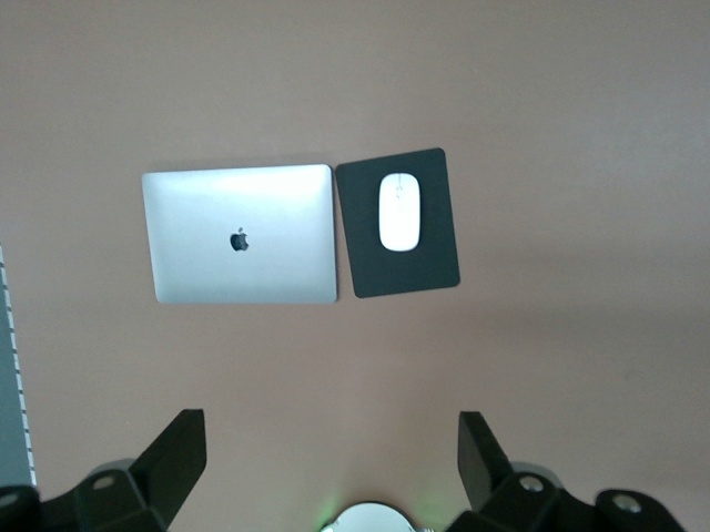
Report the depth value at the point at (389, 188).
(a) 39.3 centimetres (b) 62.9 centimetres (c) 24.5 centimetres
b
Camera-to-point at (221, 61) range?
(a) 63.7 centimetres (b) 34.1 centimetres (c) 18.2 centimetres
a
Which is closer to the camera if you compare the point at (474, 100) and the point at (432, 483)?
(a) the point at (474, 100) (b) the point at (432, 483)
a
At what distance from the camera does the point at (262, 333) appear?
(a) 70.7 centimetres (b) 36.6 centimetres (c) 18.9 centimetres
a
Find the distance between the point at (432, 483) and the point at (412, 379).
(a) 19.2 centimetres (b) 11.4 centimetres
a
